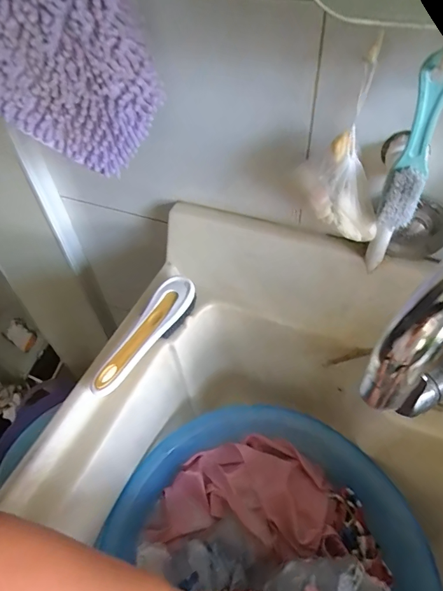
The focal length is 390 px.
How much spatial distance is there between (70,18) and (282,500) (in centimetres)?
58.3

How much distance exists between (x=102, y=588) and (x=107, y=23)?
477 millimetres

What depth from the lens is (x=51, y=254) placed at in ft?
2.68

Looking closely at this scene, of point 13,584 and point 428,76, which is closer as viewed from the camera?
point 13,584

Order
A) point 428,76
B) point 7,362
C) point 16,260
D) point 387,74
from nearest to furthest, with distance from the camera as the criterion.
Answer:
point 428,76
point 387,74
point 16,260
point 7,362

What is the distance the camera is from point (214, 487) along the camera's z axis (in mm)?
536

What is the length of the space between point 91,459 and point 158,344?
0.499ft

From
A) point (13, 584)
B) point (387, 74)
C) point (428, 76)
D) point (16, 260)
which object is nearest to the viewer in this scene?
point (13, 584)

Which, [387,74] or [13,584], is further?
[387,74]

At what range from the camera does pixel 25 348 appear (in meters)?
1.24

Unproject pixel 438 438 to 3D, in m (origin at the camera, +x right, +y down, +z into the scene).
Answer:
(0.240, 0.158, 0.434)

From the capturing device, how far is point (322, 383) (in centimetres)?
55.6

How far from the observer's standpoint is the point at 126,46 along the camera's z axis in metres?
0.38

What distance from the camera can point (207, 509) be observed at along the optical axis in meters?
0.52

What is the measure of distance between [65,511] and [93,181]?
49.0 centimetres

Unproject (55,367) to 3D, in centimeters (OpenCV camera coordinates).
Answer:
(-54.1, 23.6, 127.5)

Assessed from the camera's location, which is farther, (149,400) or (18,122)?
(149,400)

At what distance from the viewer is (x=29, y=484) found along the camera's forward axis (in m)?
0.41

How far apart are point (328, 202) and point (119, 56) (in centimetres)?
25.0

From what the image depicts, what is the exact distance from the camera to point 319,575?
0.38 metres

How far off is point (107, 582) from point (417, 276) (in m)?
0.44

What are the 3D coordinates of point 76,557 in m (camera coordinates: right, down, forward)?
(-0.108, 0.195, 0.292)

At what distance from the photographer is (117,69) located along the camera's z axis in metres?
0.39
